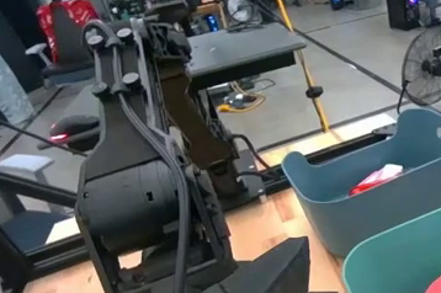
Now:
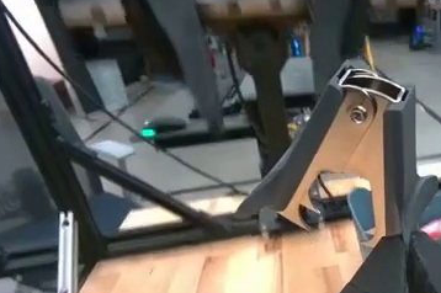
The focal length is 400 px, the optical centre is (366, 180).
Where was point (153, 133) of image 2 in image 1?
[64, 137]
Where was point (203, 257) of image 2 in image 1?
hidden
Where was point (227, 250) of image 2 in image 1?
hidden
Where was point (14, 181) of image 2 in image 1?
out of view
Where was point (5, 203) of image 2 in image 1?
out of view
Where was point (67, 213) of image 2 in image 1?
out of view
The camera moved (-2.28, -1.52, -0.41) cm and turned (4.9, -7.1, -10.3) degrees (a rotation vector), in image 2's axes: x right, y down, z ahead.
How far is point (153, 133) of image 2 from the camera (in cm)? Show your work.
Match in image 1: (64, 137)
Lens distortion: small
Corrected for the turn = (64, 137) rotated by (-4.9, 7.1, 10.3) degrees = (146, 129)
Shift in x = 146 - 153 = -7 px, too small to triangulate
Estimated depth ≈ 117.2 cm
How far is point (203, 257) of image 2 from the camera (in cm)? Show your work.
Match in image 1: hidden, so can't triangulate
Estimated depth ≈ 71.6 cm
